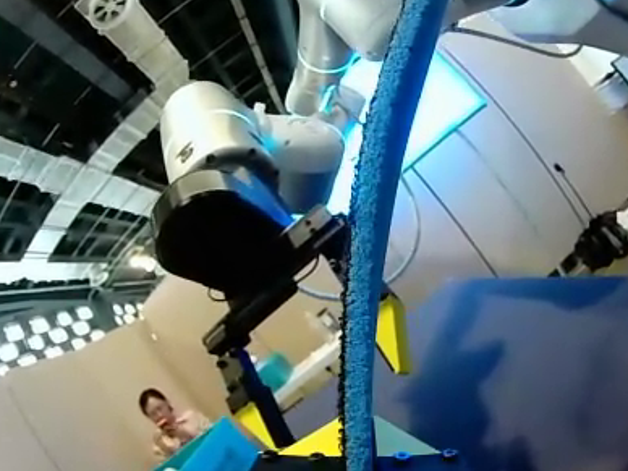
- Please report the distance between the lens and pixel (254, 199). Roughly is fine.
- 0.2 meters
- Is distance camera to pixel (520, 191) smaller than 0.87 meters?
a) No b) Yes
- a) No
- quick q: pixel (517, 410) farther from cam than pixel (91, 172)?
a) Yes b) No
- b) No
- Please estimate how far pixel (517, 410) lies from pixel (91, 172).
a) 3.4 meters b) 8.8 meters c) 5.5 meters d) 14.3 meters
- c) 5.5 meters
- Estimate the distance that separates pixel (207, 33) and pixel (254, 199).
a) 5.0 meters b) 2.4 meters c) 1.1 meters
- a) 5.0 meters
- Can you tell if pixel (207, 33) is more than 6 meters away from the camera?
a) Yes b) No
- b) No
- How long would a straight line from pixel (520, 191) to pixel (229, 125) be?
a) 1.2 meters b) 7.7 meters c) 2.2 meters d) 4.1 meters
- c) 2.2 meters
